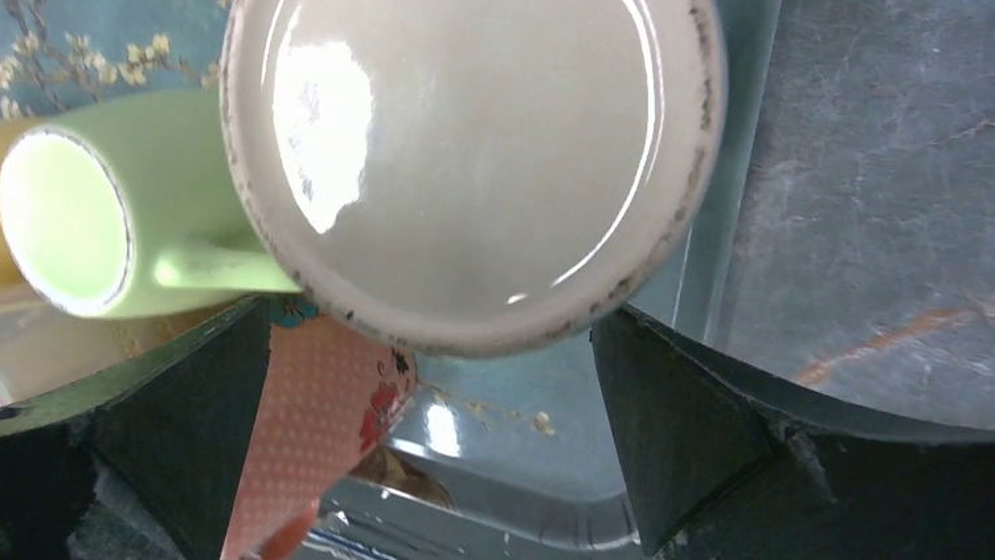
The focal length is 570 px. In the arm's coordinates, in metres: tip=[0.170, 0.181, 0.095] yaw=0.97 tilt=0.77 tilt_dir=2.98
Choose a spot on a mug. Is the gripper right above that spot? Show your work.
Mug: at (132, 242)
Where the gripper would land: (515, 244)
Offset right in the picture ≈ -0.080 m
Offset up in the picture ≈ 0.016 m
Picture right, in the arm's axes = (cos(yaw), sin(yaw)) = (cos(0.97), sin(0.97)) = (0.565, 0.825)
Picture up, in the arm's axes = (-sin(yaw), cos(yaw)) = (-0.825, 0.565)
Move = offset right · picture right + offset up · picture up = -0.080 · (0.565, 0.825) + 0.016 · (-0.825, 0.565) = (-0.058, -0.057) m
Goal = tip + move = (0.170, 0.181) + (-0.058, -0.057) = (0.112, 0.124) m
Distance to move = √((-0.058)² + (-0.057)²) = 0.081 m
Lined up (within 0.02 m)? 0.081 ≥ 0.02, so no
